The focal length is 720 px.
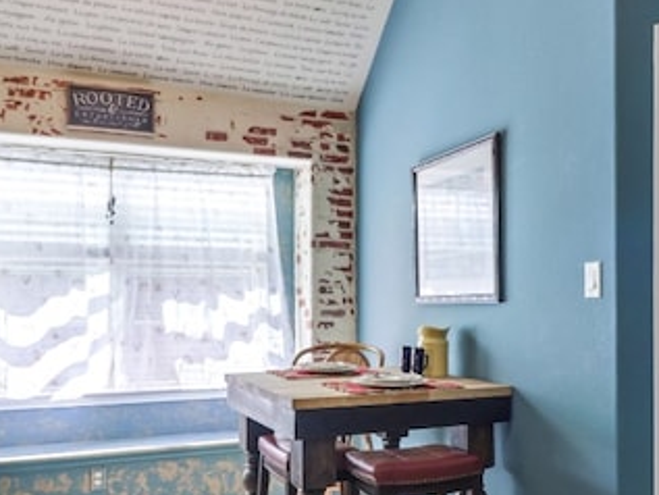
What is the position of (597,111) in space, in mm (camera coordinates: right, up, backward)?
(856, 432, -2270)

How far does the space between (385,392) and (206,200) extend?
7.90 ft

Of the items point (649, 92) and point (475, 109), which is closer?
point (649, 92)

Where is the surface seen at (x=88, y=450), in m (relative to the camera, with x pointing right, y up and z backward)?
(-1.26, -1.07, -3.87)

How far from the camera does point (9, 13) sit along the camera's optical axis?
3.75m

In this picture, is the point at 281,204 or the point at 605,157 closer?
the point at 605,157

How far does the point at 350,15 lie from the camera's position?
4.04 metres

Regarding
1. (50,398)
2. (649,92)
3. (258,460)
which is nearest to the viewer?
(649,92)

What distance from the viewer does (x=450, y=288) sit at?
3.19 m

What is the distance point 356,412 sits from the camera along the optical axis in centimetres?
242

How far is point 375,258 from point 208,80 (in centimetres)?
135

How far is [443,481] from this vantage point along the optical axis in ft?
7.88

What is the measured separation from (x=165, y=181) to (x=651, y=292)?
3.15 m

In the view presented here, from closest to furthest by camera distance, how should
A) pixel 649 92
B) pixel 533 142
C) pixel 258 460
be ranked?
pixel 649 92, pixel 533 142, pixel 258 460

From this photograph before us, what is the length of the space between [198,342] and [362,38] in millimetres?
2019

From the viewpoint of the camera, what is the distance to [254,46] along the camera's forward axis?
13.4ft

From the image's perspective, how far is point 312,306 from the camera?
4.37 meters

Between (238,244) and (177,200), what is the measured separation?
435 millimetres

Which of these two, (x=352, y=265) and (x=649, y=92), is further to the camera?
(x=352, y=265)

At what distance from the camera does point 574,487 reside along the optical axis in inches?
89.6

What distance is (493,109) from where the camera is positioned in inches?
115

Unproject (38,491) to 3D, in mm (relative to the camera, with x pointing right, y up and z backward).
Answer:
(-1450, -1235, -3708)

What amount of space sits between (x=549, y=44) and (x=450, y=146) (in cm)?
80
